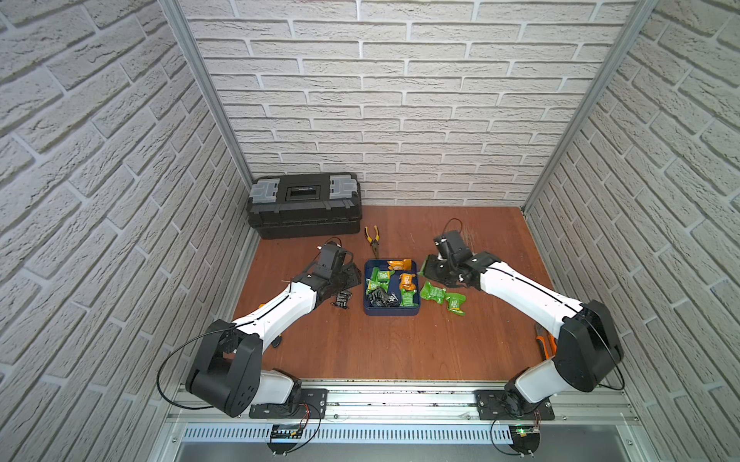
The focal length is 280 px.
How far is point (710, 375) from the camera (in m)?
0.57
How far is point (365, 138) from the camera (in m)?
1.02
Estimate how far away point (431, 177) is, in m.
1.16
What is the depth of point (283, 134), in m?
1.00
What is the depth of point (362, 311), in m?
0.92
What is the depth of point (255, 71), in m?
0.84
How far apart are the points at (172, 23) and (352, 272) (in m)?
0.80
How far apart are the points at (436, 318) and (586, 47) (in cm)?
91.0
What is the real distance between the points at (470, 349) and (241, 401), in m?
0.65
